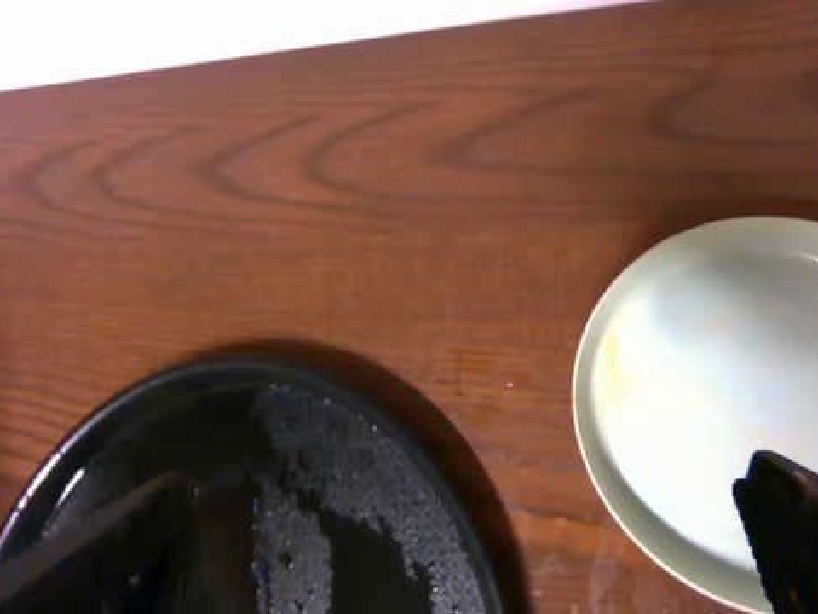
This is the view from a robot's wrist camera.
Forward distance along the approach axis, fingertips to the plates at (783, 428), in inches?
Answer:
Roughly 6.0 inches.
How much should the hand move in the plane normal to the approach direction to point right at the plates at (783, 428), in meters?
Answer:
Go 0.162 meters right and 0.098 meters down.
